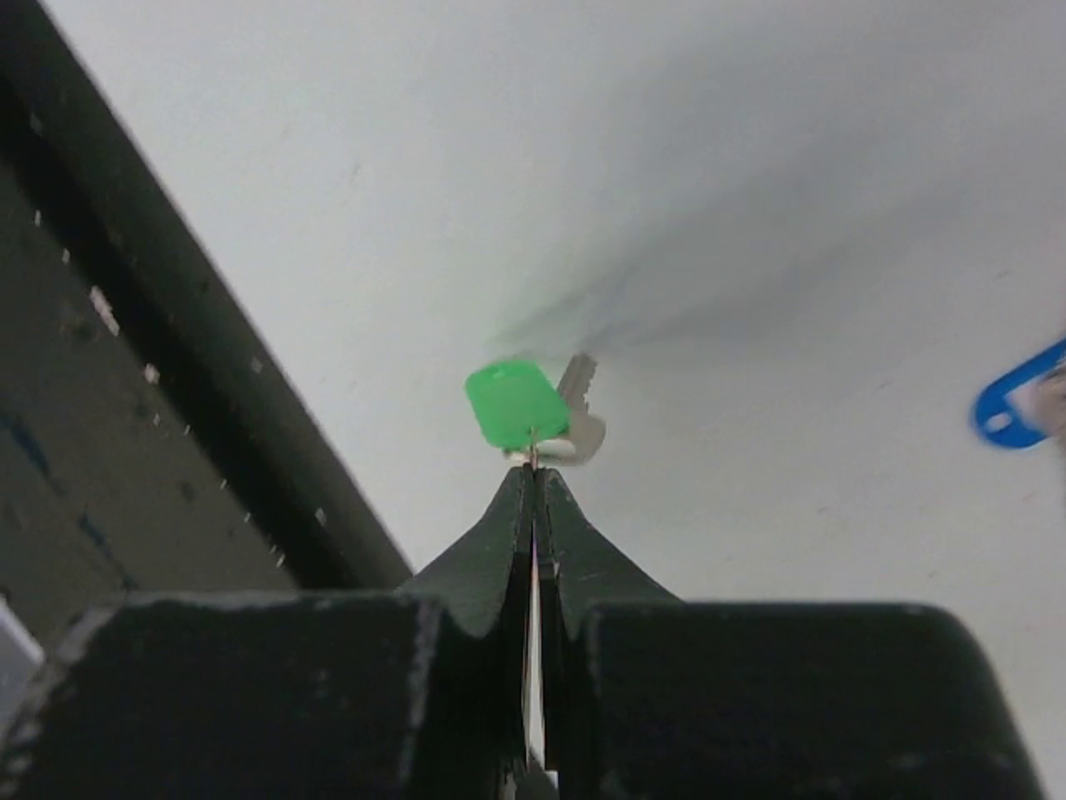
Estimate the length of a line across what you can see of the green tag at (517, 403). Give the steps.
Actual span ~ 2.2 cm
Edges: (479, 420), (554, 387)
Span in pixels = sqrt((554 - 479)**2 + (420 - 387)**2) = 82 px
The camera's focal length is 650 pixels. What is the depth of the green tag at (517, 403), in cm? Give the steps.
Distance from the camera = focal length * actual span / span in pixels = 650 * 2.2 / 82 = 17.4 cm
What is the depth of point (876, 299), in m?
0.180
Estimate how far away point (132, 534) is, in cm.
23.9
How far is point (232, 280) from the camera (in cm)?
20.4
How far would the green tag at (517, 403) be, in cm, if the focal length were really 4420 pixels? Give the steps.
Distance from the camera = focal length * actual span / span in pixels = 4420 * 2.2 / 82 = 118.6 cm
